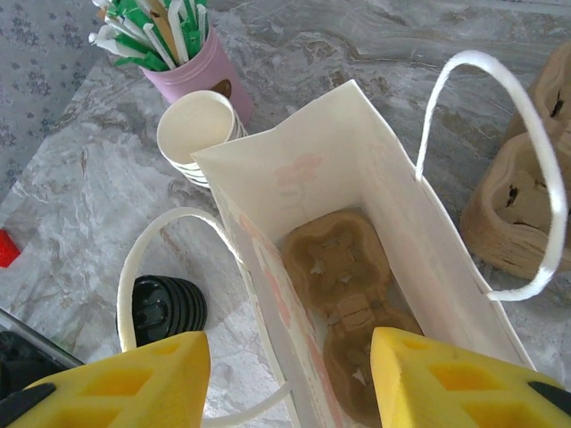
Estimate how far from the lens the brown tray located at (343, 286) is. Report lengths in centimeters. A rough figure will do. 40 centimeters
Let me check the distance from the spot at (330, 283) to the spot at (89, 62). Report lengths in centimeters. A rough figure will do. 69 centimeters
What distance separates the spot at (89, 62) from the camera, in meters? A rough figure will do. 0.72 meters
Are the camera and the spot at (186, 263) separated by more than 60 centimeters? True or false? false
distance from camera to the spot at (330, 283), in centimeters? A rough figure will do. 40 centimeters
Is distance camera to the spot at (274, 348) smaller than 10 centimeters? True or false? false
